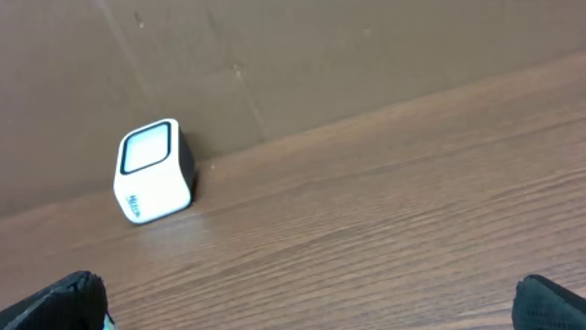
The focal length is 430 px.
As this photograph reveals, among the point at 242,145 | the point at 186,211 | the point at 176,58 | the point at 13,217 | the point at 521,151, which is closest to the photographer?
the point at 521,151

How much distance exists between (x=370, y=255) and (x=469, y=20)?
360mm

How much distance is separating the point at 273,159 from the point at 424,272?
313 mm

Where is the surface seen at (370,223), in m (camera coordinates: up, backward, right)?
(-0.056, -0.411, 0.074)

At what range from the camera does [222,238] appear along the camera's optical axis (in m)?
0.480

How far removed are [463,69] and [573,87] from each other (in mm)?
139

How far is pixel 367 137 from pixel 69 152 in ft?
1.630

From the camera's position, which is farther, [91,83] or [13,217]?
[13,217]

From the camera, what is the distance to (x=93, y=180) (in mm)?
748

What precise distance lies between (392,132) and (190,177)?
0.281m

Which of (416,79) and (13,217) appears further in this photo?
(13,217)

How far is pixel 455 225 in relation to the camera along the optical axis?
36.8cm

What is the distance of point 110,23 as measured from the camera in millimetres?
602

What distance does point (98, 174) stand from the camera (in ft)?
2.432

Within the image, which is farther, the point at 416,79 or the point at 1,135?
the point at 1,135

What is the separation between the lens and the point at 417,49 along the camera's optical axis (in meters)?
0.573

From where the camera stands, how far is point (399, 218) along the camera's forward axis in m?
0.401

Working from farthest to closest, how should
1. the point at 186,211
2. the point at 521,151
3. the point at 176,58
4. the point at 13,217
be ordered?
the point at 13,217 > the point at 176,58 > the point at 186,211 > the point at 521,151

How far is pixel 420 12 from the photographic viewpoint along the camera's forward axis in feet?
1.797

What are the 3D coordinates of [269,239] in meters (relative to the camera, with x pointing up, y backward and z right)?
(-0.076, -0.446, -0.023)

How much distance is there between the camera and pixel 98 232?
0.600m

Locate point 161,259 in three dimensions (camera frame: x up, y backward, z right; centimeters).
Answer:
(-10.4, -48.8, -14.5)

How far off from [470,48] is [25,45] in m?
0.639
